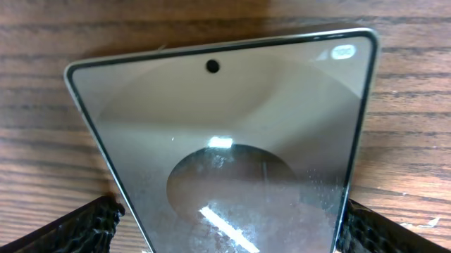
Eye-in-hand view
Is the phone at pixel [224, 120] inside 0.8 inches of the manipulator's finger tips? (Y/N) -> N.
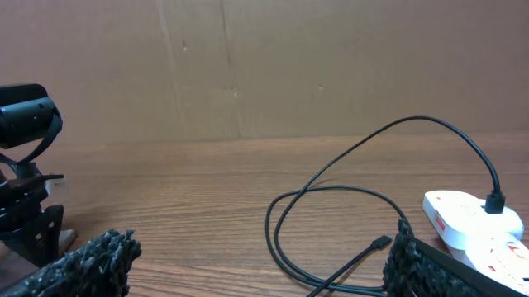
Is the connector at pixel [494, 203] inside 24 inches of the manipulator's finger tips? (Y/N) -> Y.
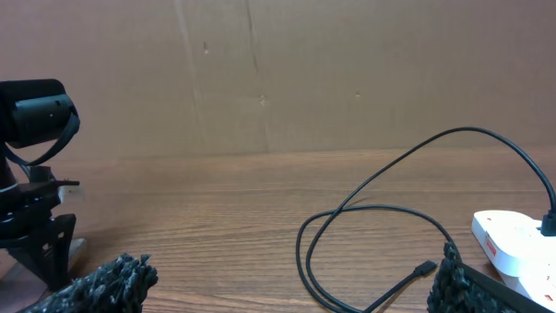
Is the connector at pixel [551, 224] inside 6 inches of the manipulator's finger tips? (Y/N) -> N.
